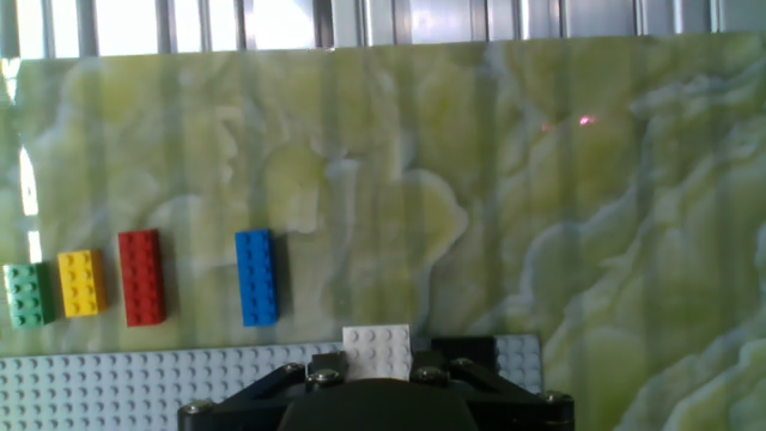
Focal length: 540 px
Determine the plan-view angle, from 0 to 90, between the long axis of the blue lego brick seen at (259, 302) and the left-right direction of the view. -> 85 deg.
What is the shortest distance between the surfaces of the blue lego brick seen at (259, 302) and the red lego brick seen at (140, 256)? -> 1.5 inches.
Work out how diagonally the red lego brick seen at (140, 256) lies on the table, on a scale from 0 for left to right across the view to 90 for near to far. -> 84 deg.
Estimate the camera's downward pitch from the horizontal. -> 88 deg.
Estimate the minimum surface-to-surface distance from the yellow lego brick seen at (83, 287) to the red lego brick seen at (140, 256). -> 0.4 inches.
